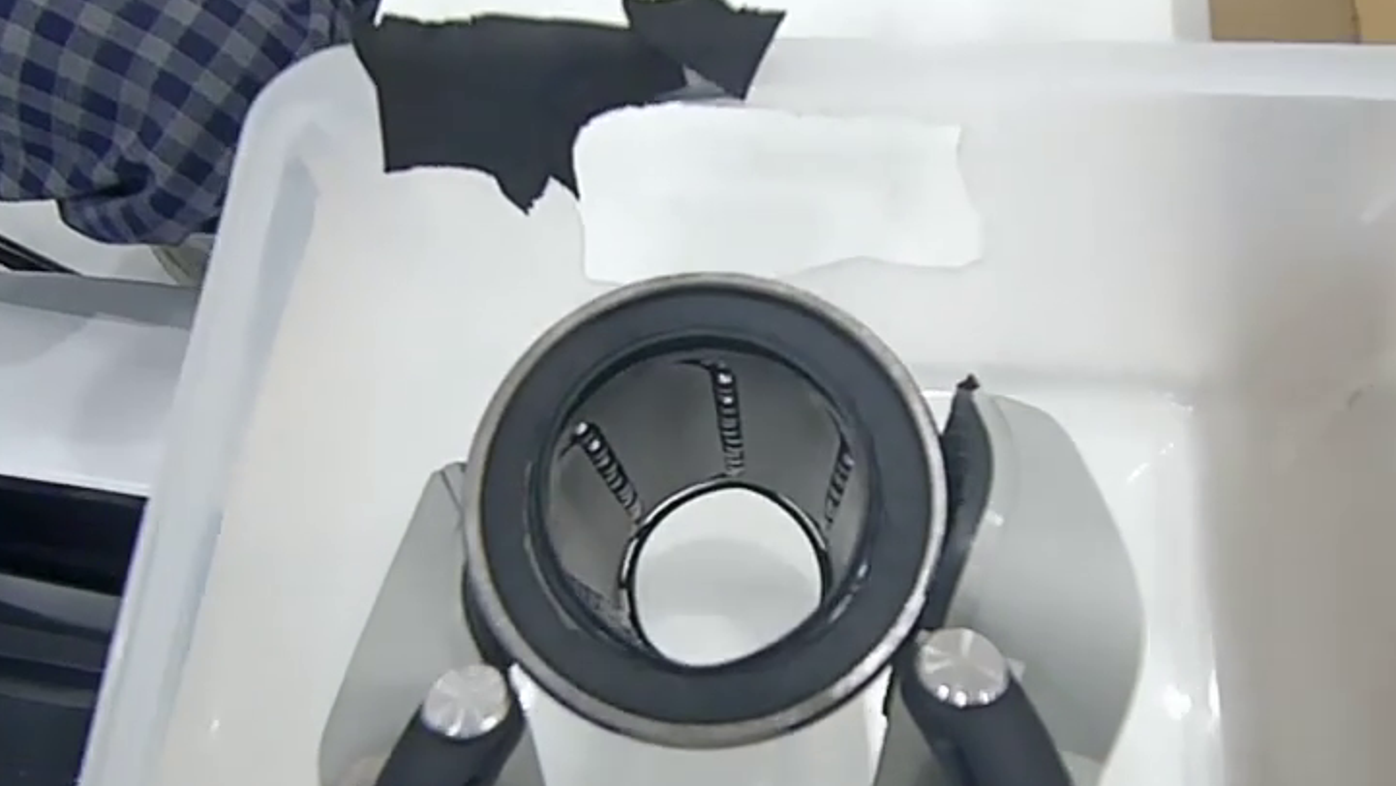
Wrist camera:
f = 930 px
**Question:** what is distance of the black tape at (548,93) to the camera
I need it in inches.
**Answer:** 5.7 inches

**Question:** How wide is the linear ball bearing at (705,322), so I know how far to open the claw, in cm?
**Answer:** 5.3 centimeters

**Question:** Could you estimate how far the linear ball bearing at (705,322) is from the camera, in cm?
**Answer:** 11.1 centimeters

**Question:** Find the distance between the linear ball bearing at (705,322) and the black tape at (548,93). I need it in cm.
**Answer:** 6.0 centimeters

